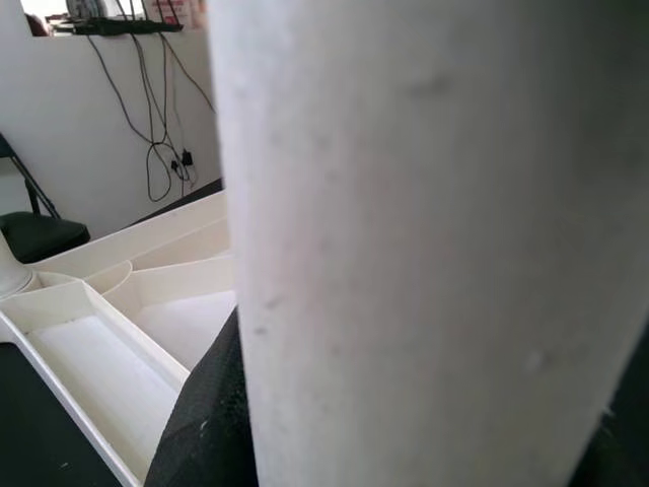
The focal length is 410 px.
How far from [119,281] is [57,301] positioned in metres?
0.040

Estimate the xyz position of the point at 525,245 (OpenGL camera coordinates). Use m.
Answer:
(0.024, -0.001, -0.048)

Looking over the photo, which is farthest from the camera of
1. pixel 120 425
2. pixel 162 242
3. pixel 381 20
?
pixel 162 242

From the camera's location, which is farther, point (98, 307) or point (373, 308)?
point (98, 307)

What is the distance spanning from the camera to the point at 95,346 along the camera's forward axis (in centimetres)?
24.9

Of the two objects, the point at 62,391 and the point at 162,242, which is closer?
the point at 62,391

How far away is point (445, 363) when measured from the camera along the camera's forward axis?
5.3cm

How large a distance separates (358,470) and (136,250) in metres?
0.299

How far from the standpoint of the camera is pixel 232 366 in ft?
0.229

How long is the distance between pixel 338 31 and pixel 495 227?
28mm

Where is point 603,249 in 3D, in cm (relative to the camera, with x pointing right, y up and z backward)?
(3.4, -0.1, -4.9)

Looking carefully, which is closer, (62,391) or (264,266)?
(264,266)

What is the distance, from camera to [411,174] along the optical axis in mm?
47

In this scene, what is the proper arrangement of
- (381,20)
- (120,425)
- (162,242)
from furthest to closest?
(162,242)
(120,425)
(381,20)

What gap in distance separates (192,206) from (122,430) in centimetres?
19.6

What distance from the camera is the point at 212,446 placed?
63 mm

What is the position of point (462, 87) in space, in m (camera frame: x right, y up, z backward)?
(0.015, 0.016, -0.044)

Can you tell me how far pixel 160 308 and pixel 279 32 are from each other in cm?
27.9

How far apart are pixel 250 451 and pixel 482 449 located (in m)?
0.036

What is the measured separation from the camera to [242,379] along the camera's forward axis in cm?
6.9

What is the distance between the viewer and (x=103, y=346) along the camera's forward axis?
0.249 m

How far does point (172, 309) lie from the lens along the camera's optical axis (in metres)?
0.290

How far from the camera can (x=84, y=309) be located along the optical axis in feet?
0.883
